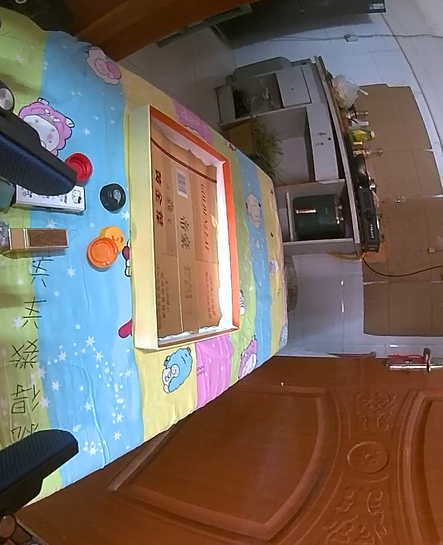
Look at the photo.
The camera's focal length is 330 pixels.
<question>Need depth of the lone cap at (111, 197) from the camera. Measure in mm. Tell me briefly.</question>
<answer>Looks like 328 mm.</answer>
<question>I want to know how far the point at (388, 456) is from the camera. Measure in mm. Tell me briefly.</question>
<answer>It's roughly 530 mm from the lens.</answer>
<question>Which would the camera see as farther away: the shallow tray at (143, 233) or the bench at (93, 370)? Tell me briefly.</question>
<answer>the shallow tray</answer>
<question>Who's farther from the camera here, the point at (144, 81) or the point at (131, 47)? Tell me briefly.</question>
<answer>I think the point at (144, 81).</answer>
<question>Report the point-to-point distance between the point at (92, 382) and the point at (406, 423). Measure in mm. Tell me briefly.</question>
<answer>They're about 689 mm apart.</answer>
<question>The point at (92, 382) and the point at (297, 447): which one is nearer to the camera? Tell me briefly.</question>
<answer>That's the point at (92, 382).</answer>
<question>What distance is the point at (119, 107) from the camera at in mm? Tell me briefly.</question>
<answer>360 mm.</answer>
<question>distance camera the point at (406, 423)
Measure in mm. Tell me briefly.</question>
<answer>That's 605 mm.</answer>
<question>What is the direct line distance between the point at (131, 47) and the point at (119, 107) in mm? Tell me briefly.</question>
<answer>Close to 100 mm.</answer>
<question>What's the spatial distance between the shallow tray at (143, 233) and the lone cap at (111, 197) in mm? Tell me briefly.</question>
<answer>Roughly 54 mm.</answer>
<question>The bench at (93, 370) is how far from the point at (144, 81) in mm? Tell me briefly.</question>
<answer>I get 413 mm.</answer>
